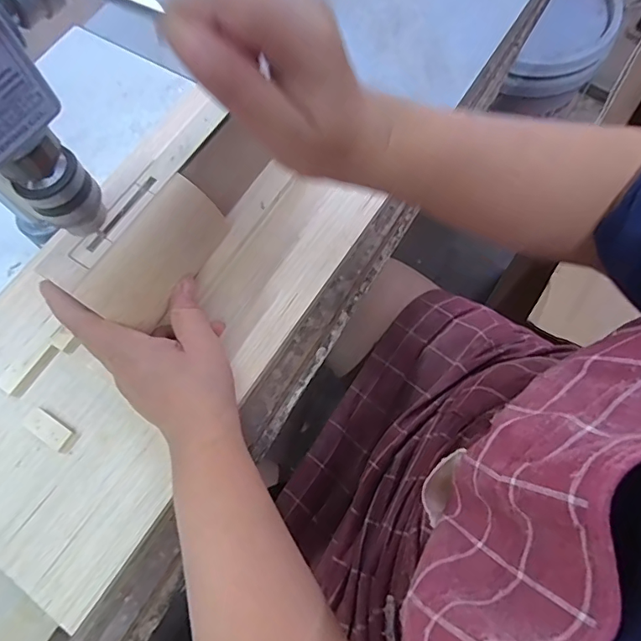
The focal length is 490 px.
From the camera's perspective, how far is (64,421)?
34.0 cm

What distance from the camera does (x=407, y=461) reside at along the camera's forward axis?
0.408 m

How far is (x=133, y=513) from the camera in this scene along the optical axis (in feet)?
1.041

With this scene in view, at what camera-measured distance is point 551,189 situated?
0.268 meters

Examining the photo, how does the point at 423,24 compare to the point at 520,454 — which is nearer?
the point at 520,454

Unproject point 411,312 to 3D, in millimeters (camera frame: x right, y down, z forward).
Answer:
(92, -8, 495)

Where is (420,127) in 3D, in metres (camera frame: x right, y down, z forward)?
(0.052, -0.101, 0.256)

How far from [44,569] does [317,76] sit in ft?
1.083

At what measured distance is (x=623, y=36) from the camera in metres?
1.259

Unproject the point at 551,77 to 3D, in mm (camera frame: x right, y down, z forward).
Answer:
(408, -429, 863)

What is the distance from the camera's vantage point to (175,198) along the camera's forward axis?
1.013 ft

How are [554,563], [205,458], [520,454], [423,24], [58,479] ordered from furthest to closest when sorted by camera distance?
[423,24], [58,479], [205,458], [520,454], [554,563]

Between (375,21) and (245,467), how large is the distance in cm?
45.9

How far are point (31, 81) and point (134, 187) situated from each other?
0.381ft

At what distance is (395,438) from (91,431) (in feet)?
0.789

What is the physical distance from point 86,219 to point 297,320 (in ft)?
0.517

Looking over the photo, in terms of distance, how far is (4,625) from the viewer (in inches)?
12.71

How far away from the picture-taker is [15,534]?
31.8 centimetres

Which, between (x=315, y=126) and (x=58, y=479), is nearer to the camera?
(x=315, y=126)

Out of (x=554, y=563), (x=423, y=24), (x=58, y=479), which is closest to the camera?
(x=554, y=563)

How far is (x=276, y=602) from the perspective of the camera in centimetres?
24.3

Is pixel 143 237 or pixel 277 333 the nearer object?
pixel 143 237

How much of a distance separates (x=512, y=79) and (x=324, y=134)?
0.831 meters
